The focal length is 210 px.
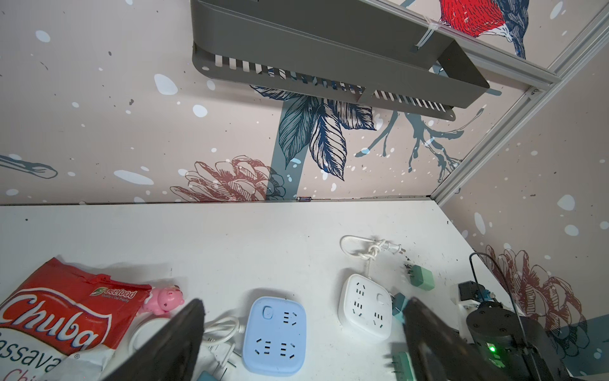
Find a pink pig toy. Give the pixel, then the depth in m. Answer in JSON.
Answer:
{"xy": [163, 298], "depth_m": 0.328}

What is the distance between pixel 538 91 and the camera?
1.805 feet

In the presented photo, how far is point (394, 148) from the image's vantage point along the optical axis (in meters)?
0.604

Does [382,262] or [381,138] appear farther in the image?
[381,138]

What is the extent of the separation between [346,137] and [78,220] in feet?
1.876

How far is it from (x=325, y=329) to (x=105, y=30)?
1.798ft

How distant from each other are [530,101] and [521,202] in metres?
0.253

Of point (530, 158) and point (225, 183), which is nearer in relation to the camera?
point (225, 183)

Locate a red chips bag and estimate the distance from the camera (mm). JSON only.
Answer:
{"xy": [63, 317], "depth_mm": 280}

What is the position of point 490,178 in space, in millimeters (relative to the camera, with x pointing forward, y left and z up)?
(670, -587, 19)

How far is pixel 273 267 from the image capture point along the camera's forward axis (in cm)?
44.5

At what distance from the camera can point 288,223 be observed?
1.743 ft

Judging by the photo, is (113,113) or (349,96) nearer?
(349,96)

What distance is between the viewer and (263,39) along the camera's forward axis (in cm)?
19.5

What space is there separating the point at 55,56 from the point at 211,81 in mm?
196

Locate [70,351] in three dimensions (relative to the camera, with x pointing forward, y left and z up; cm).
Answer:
(26.8, 29.2, -19.4)

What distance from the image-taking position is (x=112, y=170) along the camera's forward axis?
16.38 inches

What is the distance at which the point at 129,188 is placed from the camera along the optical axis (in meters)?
0.450

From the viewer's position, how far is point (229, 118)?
1.374ft
